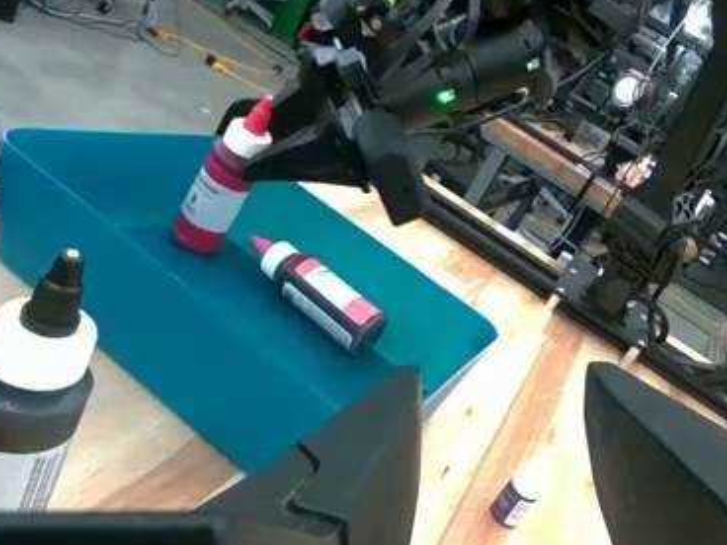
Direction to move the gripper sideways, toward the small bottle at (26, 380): left.
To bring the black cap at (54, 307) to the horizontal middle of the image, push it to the right.
